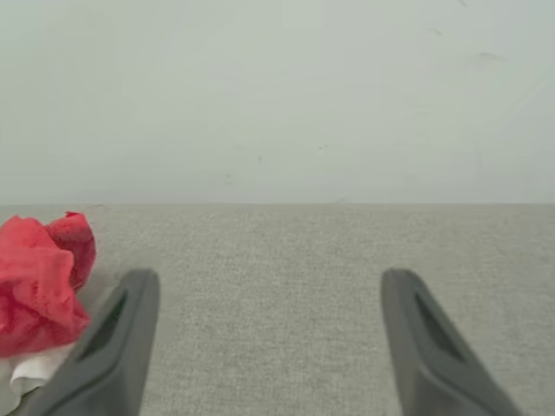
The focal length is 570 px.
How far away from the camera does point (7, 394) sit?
241 mm

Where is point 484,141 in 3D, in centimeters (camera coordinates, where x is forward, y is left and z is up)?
(60.2, -21.6, 7.0)

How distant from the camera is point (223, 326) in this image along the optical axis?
0.957ft

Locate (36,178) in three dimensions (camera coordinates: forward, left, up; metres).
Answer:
(0.677, 0.293, 0.036)

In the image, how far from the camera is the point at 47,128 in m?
0.65

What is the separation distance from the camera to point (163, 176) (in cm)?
65.7

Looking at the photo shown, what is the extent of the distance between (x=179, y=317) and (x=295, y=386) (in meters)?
0.08

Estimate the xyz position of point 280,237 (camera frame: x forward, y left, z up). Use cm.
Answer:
(38.6, -0.2, -2.1)

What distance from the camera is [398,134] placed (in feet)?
2.00

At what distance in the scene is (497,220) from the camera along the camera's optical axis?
1.311ft

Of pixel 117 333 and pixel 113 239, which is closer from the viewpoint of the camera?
pixel 117 333

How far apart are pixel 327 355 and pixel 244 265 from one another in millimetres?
98

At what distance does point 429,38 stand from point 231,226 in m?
0.30

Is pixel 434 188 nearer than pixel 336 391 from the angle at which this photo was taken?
No

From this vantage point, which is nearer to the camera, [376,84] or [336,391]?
[336,391]

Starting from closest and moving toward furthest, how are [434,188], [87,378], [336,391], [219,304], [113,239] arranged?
[87,378], [336,391], [219,304], [113,239], [434,188]

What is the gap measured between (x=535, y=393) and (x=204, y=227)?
244mm

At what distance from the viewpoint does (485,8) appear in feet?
1.80

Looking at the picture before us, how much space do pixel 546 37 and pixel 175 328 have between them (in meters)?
0.47

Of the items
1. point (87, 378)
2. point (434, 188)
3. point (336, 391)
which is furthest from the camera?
point (434, 188)

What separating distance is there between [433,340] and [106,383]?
5.0 cm

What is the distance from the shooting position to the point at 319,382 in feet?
0.83

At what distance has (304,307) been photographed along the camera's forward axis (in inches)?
11.99
